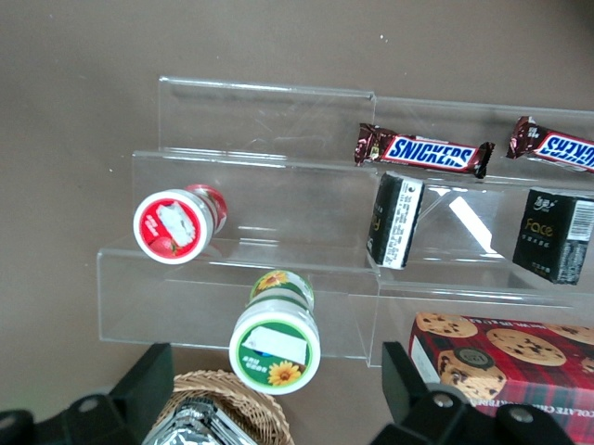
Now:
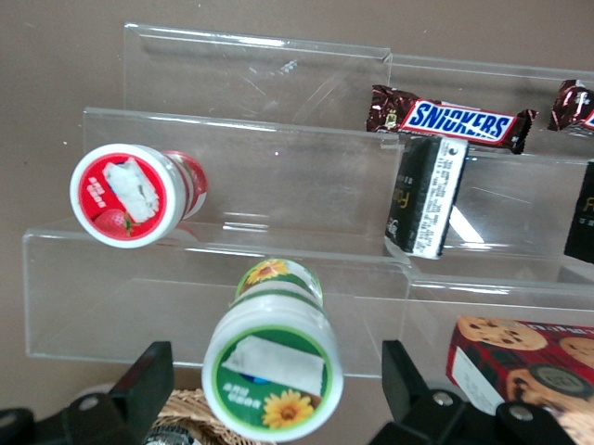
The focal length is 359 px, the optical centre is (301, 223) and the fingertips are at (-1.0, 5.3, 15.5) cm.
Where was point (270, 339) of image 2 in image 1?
[272, 329]
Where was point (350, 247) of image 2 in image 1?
[337, 258]
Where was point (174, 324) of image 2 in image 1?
[205, 317]
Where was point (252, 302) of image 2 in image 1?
[261, 304]
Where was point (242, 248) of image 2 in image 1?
[254, 262]
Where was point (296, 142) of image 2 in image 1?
[296, 176]
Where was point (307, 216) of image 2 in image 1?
[305, 233]
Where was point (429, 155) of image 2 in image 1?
[393, 192]
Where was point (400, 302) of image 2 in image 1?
[375, 298]
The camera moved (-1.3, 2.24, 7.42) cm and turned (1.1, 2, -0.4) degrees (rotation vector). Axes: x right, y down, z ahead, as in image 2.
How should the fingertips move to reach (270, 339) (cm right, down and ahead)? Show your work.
Same point in image 1: (272, 329)
Lens distortion: small
Corrected for the turn = (272, 329) rotated by (-1.1, -2, 0.4) degrees = (258, 337)
Shift in x = 258 - 270 = -12 px
Pixels from centre = 258 - 301 = -43 px
Depth = (focal length * move right - pixels from centre * move ahead) / shift = (359 * (-1.3) - (-43) * 7.42) / (-12) = (-466.7 - (-319.06)) / (-12) = -147.64 / (-12) = 12.3 cm
Right of the camera = (x - centre x) * depth / focal length = (270 - 301) * 12.3 / 359 = -1.1 cm
Down from the camera = (y - centre y) * depth / focal length = (339 - 223) * 12.3 / 359 = 4.0 cm
From the fingertips = (right, down, depth) - fingertips = (-1.1, 4.0, 12.3) - (-1.0, 5.3, 15.5) = (-0.1, -1.3, -3.2) cm
Would closing now pinch that exact spot? maybe
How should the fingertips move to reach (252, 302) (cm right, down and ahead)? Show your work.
Same point in image 1: (261, 304)
Lens distortion: small
Corrected for the turn = (261, 304) rotated by (-1.1, -2, 0.4) degrees = (247, 311)
Shift in y = 311 - 302 = 9 px, too small to triangulate
Estimated depth ≈ 14.6 cm
Right of the camera = (x - centre x) * depth / focal length = (252 - 301) * 14.6 / 359 = -2.0 cm
Down from the camera = (y - centre y) * depth / focal length = (302 - 223) * 14.6 / 359 = 3.2 cm
From the fingertips = (right, down, depth) - fingertips = (-2.0, 3.2, 14.6) - (-1.0, 5.3, 15.5) = (-1.0, -2.1, -0.9) cm
Would closing now pinch that exact spot? no
